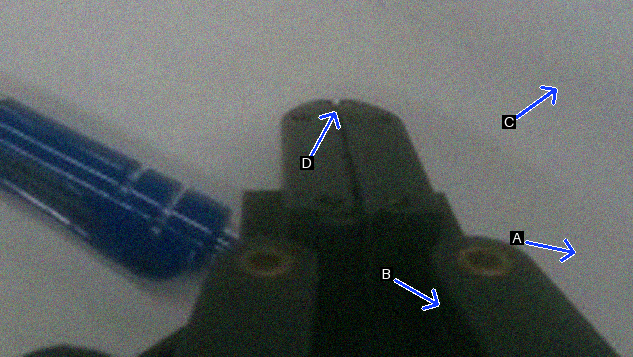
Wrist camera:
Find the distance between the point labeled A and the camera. 4.6 inches
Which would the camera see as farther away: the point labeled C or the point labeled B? the point labeled C
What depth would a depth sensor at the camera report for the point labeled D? 3.9 inches
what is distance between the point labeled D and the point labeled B 1.5 inches
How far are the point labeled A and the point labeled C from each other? 1.2 inches
